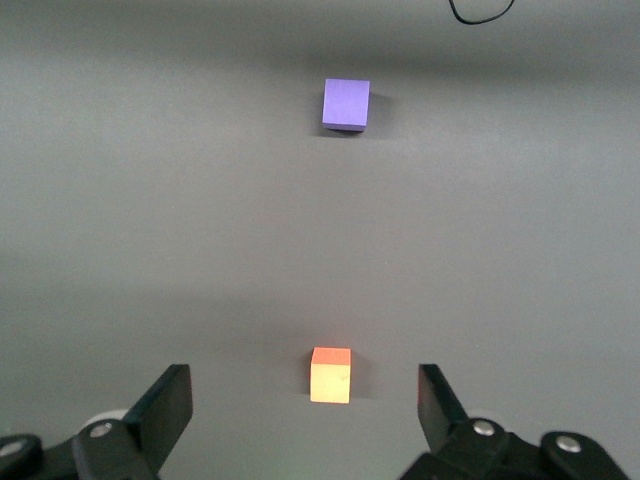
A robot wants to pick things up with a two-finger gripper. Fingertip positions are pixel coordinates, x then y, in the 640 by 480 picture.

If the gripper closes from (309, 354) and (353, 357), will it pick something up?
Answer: Yes

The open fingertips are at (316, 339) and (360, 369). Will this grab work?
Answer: No

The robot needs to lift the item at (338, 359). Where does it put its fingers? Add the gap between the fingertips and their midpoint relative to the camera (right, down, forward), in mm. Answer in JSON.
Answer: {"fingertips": [[307, 372], [354, 374]], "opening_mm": 75, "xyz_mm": [13, 210, 615]}

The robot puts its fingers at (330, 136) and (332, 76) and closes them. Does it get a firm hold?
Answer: Yes

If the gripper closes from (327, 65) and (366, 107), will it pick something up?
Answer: No

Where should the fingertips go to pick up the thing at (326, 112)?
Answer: [[318, 105], [374, 108]]

